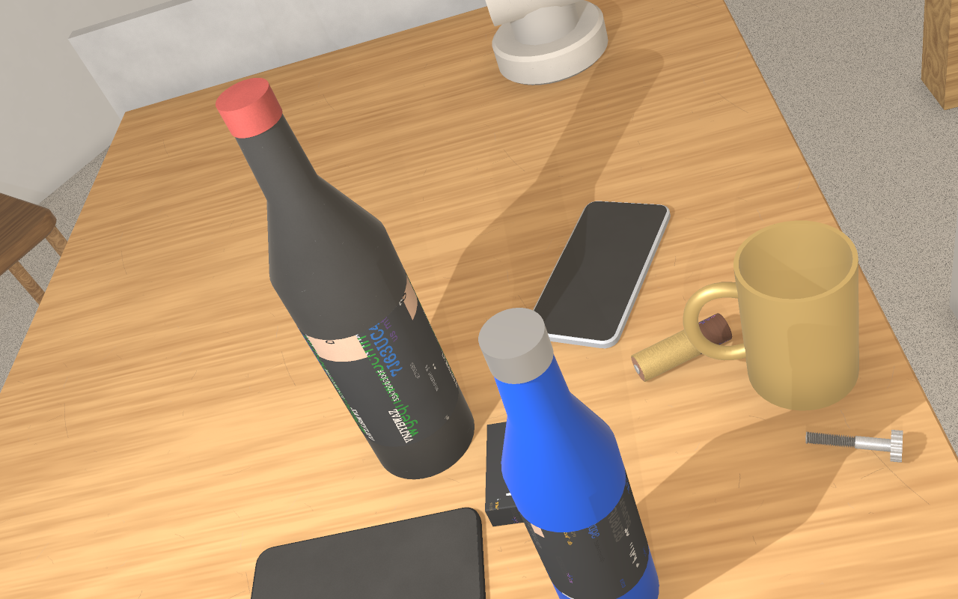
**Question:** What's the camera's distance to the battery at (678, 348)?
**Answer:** Approximately 64.9 centimeters

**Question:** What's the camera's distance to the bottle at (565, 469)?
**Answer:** Approximately 43.6 centimeters

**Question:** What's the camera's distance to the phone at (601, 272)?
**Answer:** Approximately 74.0 centimeters

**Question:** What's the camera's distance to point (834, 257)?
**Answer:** Approximately 58.4 centimeters

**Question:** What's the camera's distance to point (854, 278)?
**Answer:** Approximately 54.3 centimeters

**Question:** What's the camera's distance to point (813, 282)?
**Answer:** Approximately 61.3 centimeters

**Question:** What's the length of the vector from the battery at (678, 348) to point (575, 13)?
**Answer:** Approximately 46.7 centimeters

